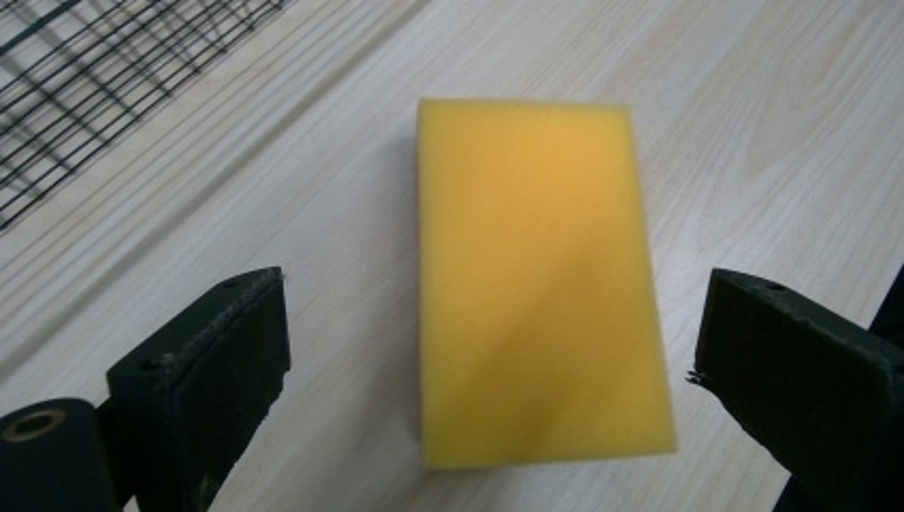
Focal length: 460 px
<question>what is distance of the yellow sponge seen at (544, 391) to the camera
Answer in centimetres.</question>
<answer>12.9 cm</answer>
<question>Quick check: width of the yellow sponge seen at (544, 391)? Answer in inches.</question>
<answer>2.7 in</answer>
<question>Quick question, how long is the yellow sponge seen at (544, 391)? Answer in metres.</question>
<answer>0.106 m</answer>
